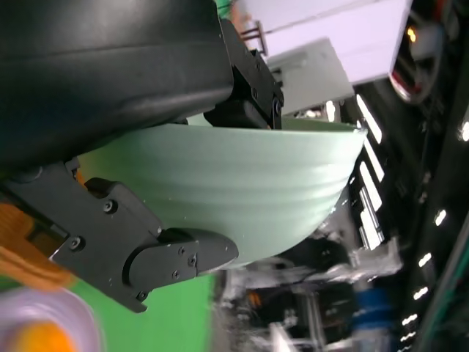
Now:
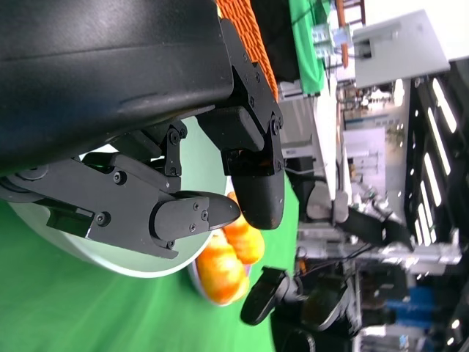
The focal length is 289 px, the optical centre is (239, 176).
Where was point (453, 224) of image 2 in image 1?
[393, 223]
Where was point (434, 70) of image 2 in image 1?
[341, 95]
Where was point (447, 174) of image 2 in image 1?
[380, 180]
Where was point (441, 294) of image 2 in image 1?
[392, 294]
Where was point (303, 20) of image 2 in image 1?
hidden
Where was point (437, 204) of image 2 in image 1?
[377, 208]
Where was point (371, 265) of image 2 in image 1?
[321, 283]
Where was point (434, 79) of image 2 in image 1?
[358, 95]
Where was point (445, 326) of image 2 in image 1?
[400, 323]
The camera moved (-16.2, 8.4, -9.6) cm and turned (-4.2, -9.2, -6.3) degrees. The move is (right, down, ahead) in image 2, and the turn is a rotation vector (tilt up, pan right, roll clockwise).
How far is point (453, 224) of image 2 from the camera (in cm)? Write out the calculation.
Match in image 1: (393, 223)
Lens distortion: too large to triangulate
Depth ~ 510.9 cm
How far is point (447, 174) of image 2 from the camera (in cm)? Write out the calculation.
Match in image 1: (380, 180)
Lens distortion: small
With the camera's turn undone = (380, 180) rotated by (4.2, 9.2, 6.3) degrees = (443, 178)
Parallax in x = 443 - 447 = -4 px, too small to triangulate
Depth ~ 505.6 cm
